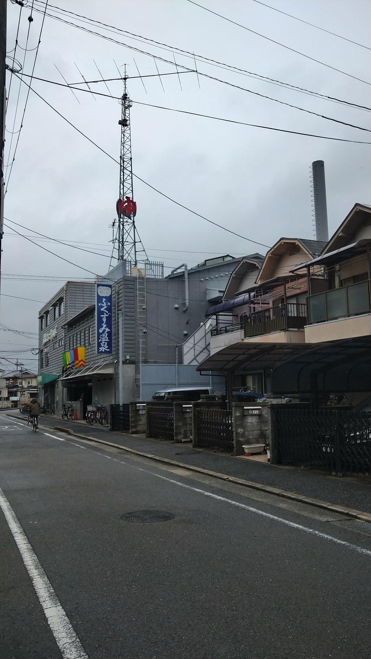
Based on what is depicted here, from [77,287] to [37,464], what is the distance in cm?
3153

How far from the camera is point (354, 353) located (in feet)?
41.8

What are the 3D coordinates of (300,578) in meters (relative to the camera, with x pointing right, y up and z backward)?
(1.11, -2.40, -4.95)

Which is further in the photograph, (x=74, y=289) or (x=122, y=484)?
(x=74, y=289)

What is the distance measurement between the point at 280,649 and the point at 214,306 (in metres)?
28.6

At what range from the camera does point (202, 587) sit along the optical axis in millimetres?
4703

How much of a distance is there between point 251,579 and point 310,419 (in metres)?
6.28

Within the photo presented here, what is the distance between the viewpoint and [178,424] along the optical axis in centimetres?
1744

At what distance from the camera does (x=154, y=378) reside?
3042 centimetres

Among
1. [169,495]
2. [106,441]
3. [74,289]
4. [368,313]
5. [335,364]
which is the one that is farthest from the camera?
[74,289]

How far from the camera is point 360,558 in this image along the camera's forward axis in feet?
18.2

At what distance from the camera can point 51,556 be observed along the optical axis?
5.68 m

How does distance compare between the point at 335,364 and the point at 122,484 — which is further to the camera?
the point at 335,364

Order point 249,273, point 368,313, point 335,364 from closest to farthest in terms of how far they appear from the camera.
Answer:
point 335,364 → point 368,313 → point 249,273

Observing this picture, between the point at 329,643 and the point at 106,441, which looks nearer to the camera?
the point at 329,643

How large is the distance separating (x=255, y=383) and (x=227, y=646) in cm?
2530

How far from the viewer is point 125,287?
1235 inches

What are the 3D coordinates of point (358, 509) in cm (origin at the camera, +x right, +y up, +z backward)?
(258, -269, -765)

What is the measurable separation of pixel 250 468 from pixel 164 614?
7804 millimetres

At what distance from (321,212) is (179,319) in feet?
41.3

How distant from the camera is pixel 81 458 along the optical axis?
14.5m

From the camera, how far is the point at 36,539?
6.34m

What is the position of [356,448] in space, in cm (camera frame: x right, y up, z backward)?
(332, -230, -993)
